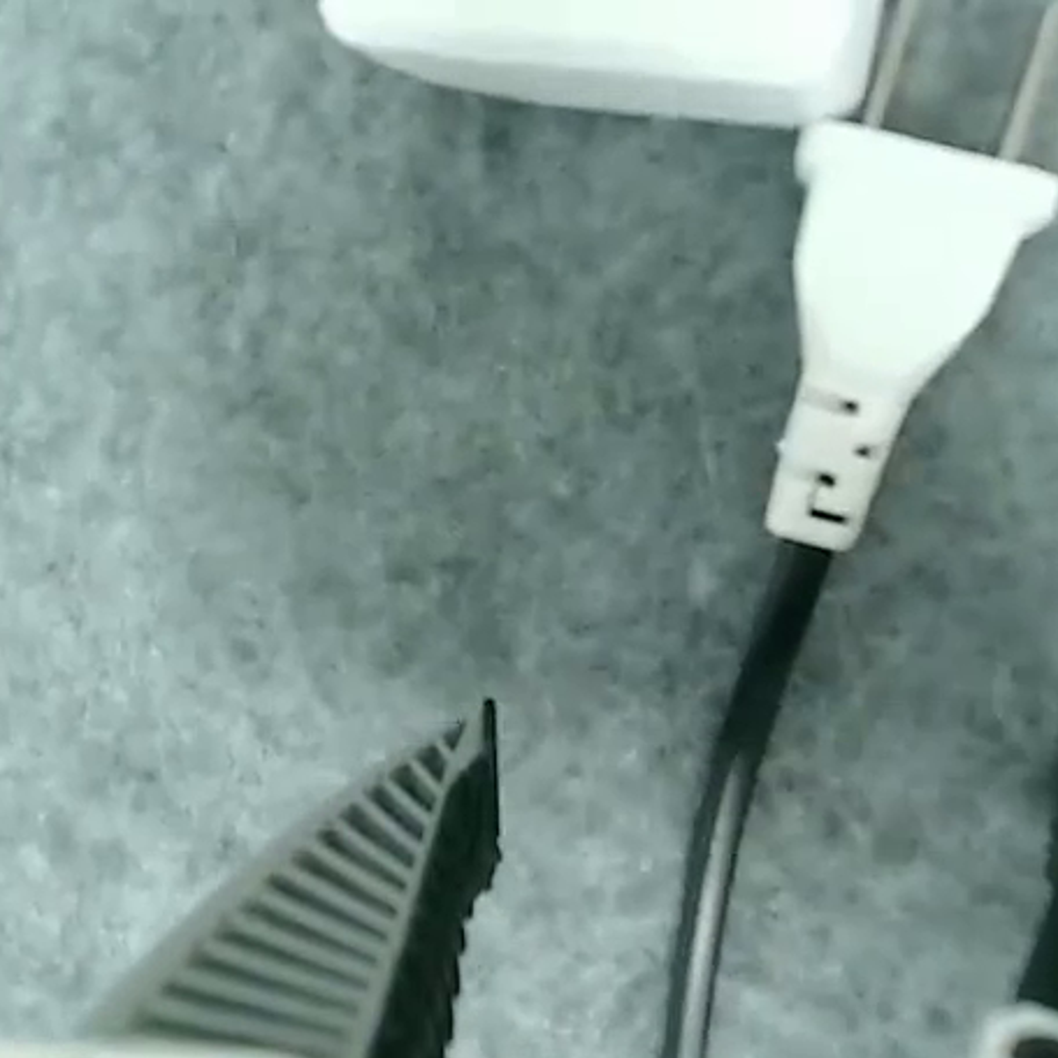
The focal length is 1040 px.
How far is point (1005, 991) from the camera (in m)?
0.122
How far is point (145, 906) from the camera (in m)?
0.144
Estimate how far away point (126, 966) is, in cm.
14.7
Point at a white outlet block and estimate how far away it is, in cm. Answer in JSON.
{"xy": [609, 47], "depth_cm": 9.2}
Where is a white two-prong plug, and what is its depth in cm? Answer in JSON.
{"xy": [903, 251], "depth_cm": 10.0}
